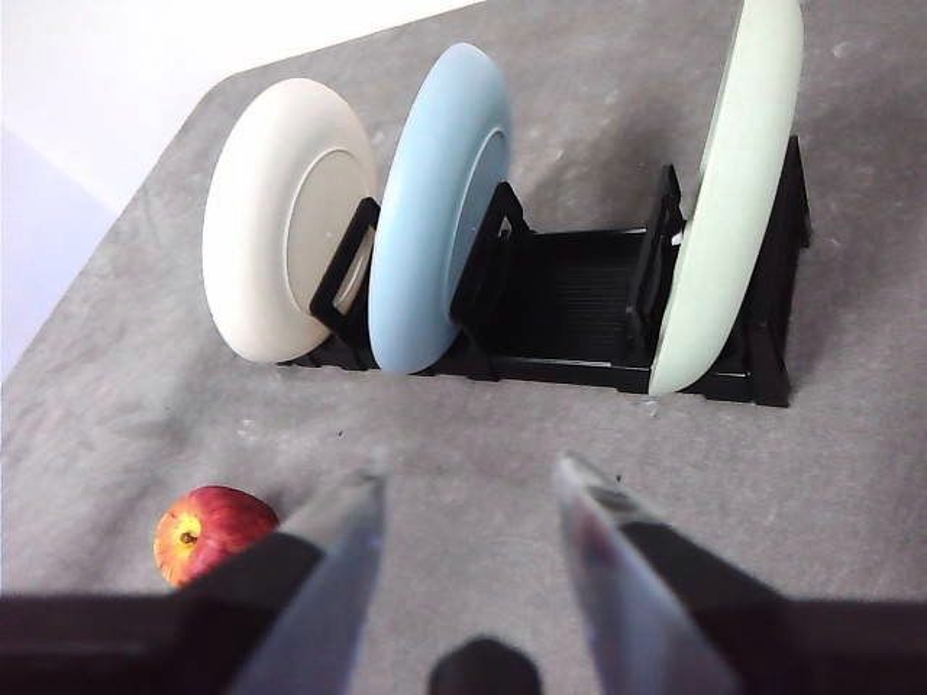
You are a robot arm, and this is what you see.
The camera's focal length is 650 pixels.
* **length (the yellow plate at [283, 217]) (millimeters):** 188
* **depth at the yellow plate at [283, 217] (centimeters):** 41.5
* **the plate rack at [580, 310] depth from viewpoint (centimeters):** 43.6
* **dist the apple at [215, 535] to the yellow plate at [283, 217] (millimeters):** 203
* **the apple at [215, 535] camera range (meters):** 0.408
